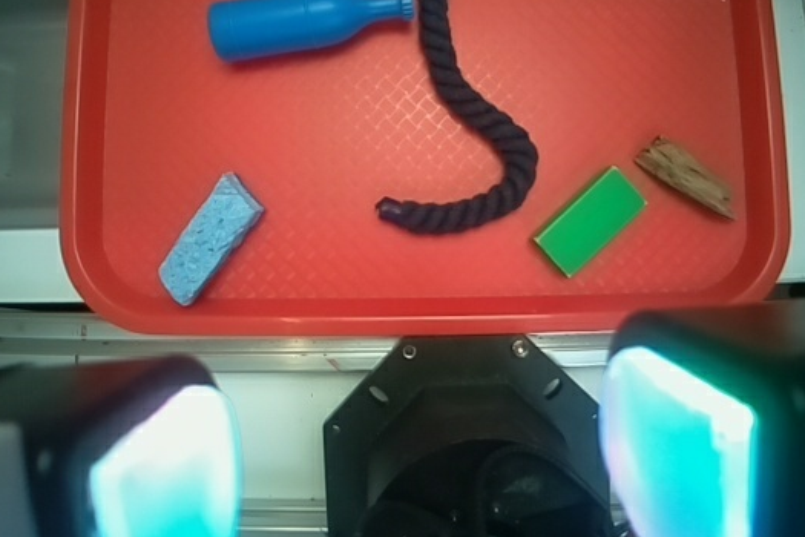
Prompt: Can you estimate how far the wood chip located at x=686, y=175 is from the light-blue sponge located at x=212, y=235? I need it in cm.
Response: Roughly 27 cm

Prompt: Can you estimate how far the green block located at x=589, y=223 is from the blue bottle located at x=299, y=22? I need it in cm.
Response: Roughly 19 cm

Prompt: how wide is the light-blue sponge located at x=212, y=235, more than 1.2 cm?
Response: Yes

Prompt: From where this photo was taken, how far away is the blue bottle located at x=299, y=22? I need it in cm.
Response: Roughly 27 cm

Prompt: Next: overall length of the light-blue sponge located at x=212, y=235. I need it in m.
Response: Roughly 0.07 m

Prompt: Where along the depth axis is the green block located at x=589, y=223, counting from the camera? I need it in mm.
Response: Roughly 282 mm

